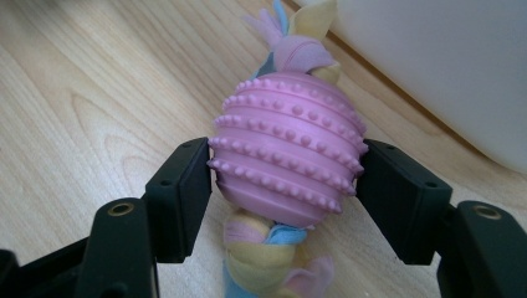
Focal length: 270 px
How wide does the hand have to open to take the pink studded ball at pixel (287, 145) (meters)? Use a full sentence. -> Side to side, the width of the pink studded ball at pixel (287, 145) is about 0.045 meters.
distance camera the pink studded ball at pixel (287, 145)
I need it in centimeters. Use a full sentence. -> The estimated depth of the pink studded ball at pixel (287, 145) from the camera is 7.0 centimeters.
